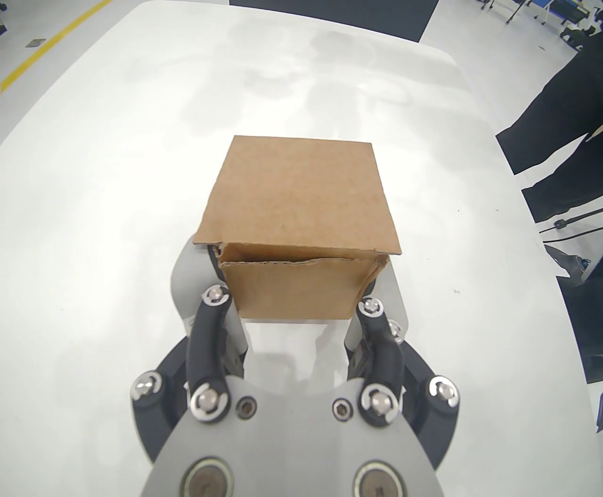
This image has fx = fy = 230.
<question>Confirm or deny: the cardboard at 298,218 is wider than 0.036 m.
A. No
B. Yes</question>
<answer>B</answer>
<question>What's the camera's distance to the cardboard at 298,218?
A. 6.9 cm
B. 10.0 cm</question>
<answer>B</answer>
